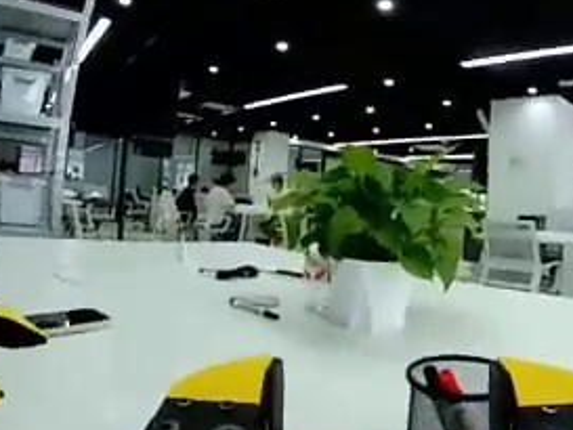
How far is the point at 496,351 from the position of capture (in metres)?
0.620

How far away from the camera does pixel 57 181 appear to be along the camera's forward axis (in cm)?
202.2

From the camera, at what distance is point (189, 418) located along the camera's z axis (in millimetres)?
82

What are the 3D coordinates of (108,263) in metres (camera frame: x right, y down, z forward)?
(-0.520, 0.147, 1.204)

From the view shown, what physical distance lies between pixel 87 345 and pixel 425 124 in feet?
16.518

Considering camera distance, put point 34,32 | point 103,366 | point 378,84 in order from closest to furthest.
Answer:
point 103,366, point 34,32, point 378,84

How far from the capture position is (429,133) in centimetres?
502.9

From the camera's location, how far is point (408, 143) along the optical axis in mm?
5079

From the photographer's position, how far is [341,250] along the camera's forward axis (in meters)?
0.758

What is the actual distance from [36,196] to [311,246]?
6.199 ft

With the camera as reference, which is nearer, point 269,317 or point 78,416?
point 78,416

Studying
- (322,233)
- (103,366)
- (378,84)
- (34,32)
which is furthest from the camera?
(378,84)

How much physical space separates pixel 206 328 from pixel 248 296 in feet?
0.800

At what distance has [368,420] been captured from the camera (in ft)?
1.401

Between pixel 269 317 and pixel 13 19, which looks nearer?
pixel 269 317

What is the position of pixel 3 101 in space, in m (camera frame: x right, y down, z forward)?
(-1.539, -0.529, 1.943)

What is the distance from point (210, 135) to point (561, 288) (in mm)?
4376

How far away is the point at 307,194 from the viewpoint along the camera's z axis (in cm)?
80.0

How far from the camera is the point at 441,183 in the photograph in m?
0.739

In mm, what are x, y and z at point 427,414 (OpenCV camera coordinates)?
(99, 154, 298)

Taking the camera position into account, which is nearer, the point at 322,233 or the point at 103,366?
the point at 103,366

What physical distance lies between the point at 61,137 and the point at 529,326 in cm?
210.7

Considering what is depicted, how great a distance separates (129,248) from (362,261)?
1067 mm
